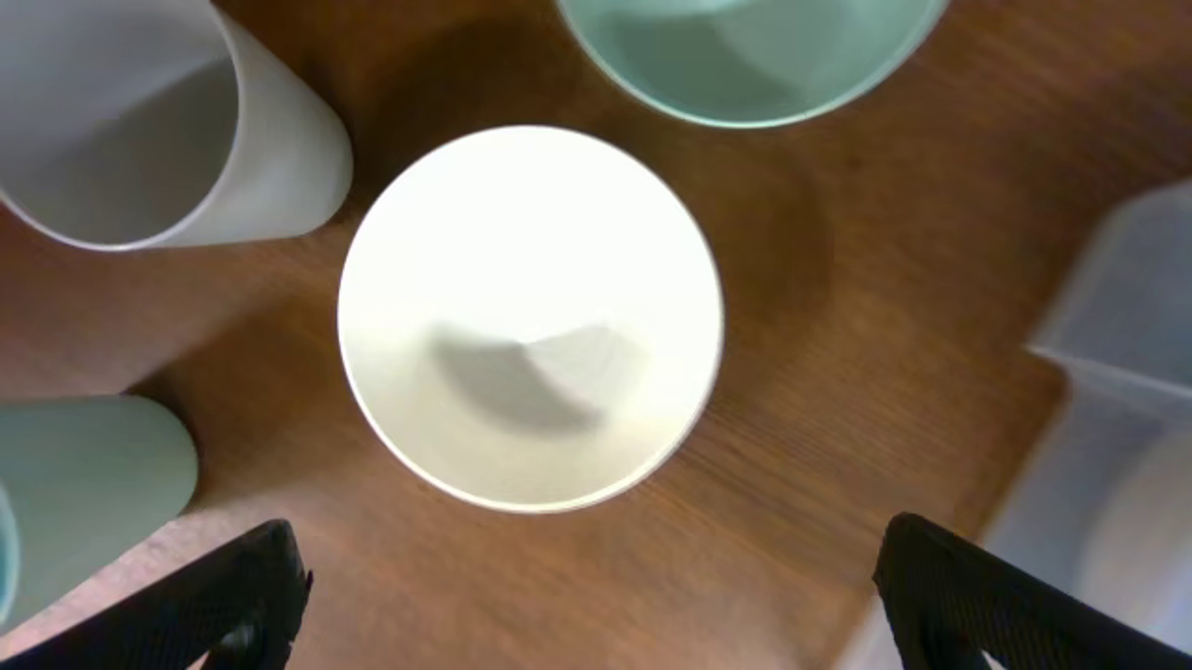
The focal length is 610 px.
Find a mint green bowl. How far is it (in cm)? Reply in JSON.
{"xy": [734, 64], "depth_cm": 22.1}
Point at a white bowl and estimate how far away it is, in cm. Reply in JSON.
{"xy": [531, 313], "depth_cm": 23.4}
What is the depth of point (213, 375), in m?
0.250
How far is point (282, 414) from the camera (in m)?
0.248
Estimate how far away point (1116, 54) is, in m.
0.212
